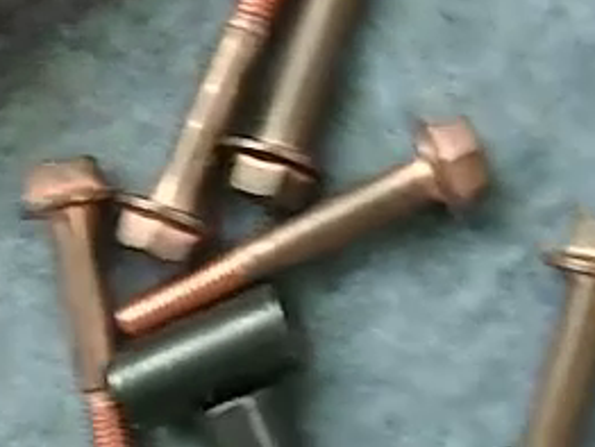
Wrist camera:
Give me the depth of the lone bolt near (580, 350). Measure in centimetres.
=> around 18.1 cm
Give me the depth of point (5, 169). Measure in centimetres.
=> around 21.3 cm
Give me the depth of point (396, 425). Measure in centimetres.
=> around 19.3 cm
